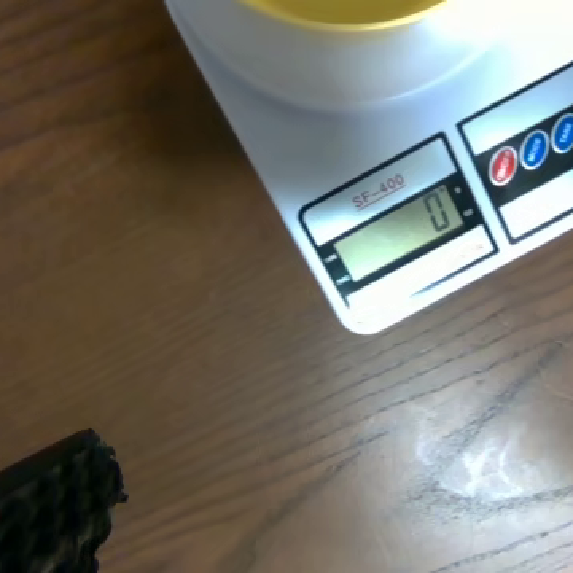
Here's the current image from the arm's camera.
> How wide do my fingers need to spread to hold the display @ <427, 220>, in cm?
1.8 cm
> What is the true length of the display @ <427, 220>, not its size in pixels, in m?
0.051 m
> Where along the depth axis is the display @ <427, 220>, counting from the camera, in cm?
21.3 cm
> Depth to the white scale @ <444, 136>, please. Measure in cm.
20.6 cm
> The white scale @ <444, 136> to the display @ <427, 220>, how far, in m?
0.034 m
